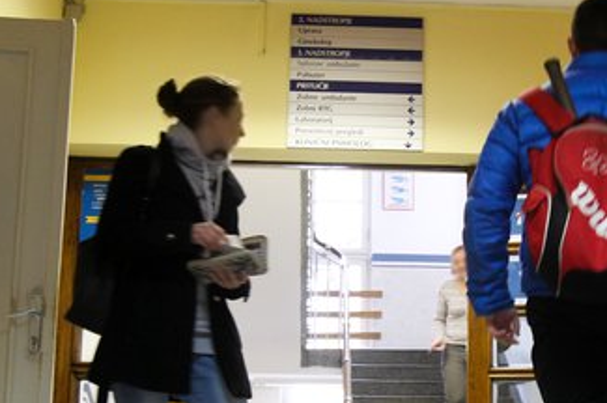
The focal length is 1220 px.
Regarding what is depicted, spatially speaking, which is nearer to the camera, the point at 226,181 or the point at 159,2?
the point at 226,181

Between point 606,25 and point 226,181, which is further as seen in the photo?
point 226,181

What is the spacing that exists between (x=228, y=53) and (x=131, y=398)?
3.64 m

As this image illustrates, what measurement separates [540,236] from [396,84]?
13.1ft

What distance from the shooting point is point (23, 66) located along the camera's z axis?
4450mm

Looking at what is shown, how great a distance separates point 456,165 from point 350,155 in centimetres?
58

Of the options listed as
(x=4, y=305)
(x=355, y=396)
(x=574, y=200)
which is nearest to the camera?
(x=574, y=200)

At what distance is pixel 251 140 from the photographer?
6.35m

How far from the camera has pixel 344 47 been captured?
652 cm

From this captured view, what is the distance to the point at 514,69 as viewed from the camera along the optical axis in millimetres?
6526

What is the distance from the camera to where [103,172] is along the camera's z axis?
642 centimetres

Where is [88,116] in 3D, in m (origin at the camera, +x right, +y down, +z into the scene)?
(-1.11, -0.44, 6.39)

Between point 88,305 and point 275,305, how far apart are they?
912cm

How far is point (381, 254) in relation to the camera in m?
12.7

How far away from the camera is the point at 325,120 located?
6422 millimetres

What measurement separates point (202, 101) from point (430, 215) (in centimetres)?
965

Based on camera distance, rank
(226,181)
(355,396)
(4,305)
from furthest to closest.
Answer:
(355,396) > (4,305) > (226,181)

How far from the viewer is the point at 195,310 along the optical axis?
3.14m

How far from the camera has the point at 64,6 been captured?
657cm

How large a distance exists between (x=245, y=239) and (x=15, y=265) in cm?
133

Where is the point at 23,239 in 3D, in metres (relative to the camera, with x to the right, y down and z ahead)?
(-0.98, 0.14, 4.32)

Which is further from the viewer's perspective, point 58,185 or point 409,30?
point 409,30

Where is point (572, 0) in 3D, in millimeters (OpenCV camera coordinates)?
(1455, -1086, 6593)
